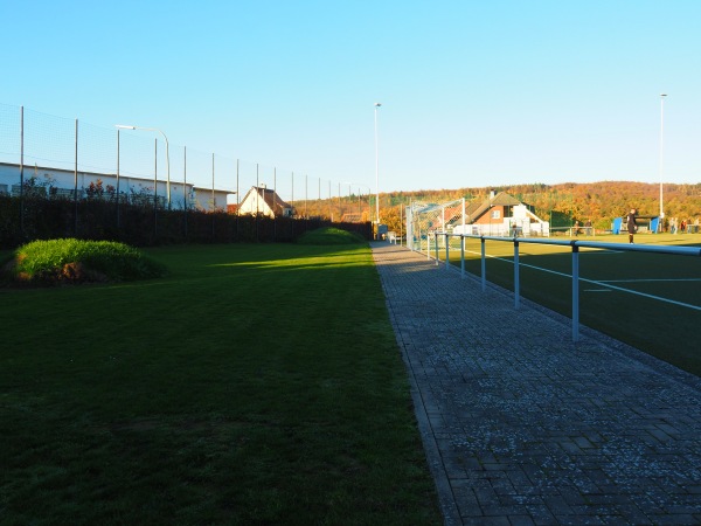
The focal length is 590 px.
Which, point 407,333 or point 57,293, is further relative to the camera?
point 57,293

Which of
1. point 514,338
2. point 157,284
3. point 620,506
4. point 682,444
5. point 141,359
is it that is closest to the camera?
point 620,506

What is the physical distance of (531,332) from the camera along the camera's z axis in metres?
6.80

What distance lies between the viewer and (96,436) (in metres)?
3.38

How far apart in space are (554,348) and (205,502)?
423cm

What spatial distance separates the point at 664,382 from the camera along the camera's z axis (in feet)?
14.6

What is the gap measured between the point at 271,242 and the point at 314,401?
37.0 metres

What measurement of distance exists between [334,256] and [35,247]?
46.2 feet

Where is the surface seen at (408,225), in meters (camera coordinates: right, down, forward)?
(3.04, -2.00, 31.14)

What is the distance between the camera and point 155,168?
98.5ft

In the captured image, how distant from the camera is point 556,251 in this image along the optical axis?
24.6m

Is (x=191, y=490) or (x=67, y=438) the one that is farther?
(x=67, y=438)

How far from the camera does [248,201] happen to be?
129ft

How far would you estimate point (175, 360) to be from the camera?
534 centimetres

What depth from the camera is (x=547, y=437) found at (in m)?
3.34

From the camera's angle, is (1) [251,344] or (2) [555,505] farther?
(1) [251,344]

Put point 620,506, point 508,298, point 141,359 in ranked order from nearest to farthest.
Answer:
point 620,506
point 141,359
point 508,298

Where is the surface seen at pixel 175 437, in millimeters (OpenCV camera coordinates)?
(-991, 991, 3363)

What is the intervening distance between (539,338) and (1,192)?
18400mm

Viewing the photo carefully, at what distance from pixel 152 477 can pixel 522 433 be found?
2.03 m

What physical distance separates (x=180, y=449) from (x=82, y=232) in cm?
2101

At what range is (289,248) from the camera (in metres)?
33.2

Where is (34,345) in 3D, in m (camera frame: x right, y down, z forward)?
(-3.18, 0.83, 5.97)
